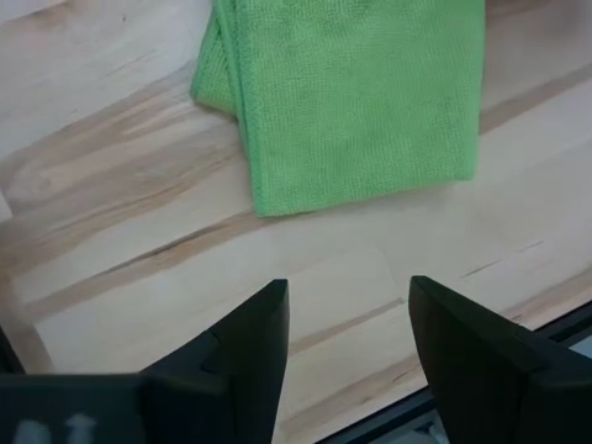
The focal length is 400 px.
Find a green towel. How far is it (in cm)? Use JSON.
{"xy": [344, 78], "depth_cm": 19.7}
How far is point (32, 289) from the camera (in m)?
0.208
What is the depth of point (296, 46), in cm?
19.3
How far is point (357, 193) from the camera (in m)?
0.214
